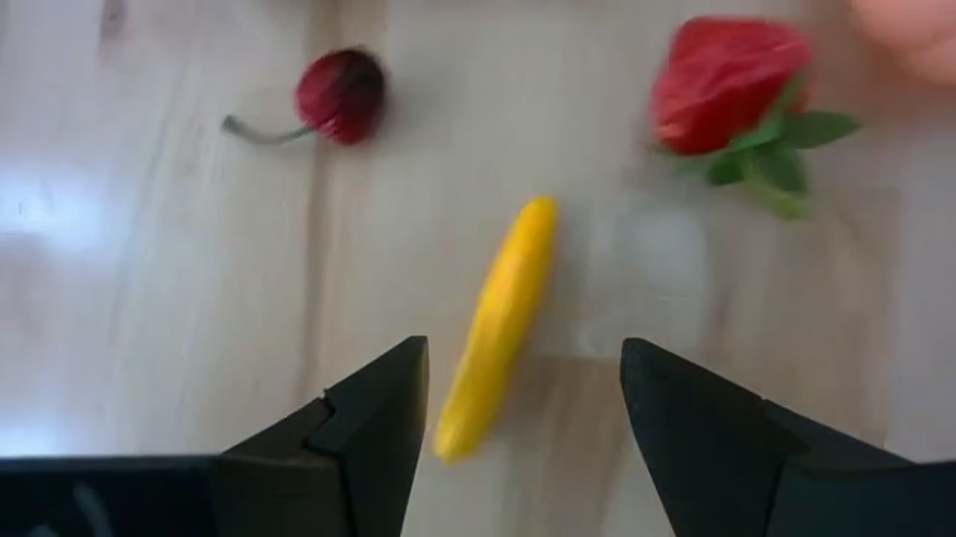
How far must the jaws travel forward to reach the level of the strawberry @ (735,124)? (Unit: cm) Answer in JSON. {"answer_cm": 0.7}
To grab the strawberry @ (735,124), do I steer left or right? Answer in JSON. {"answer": "right"}
